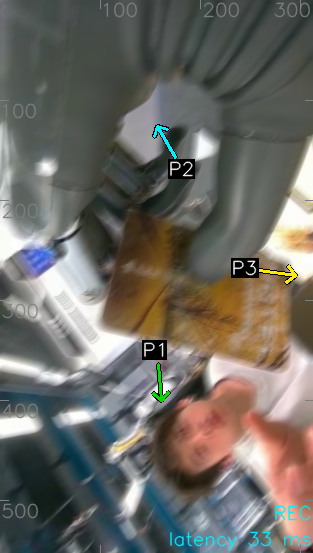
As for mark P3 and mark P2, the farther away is mark P2.
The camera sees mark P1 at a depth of 7 feet.
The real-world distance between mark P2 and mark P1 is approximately 7 feet.
